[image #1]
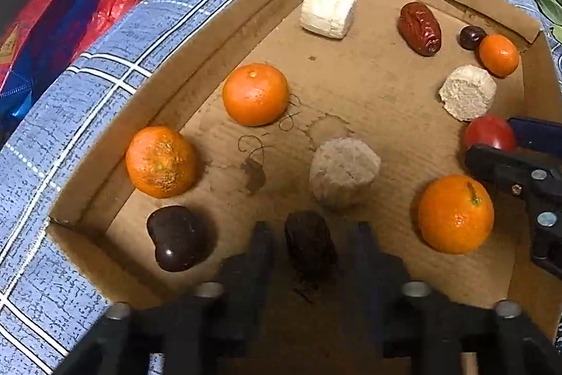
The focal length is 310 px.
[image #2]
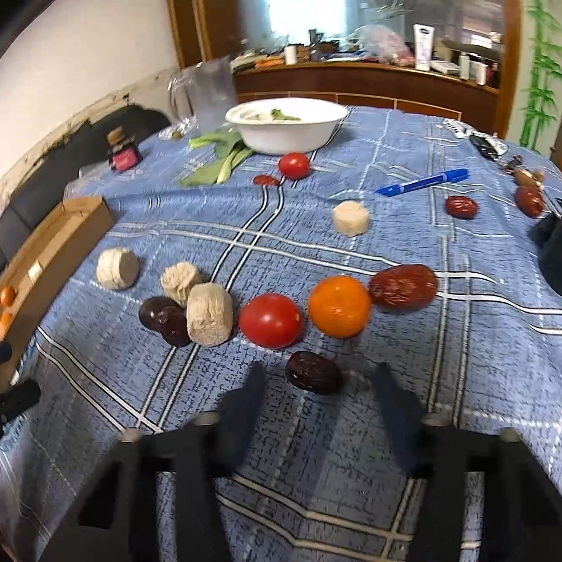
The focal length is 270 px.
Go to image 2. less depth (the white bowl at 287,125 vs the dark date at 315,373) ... the dark date
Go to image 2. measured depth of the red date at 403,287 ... 0.13 m
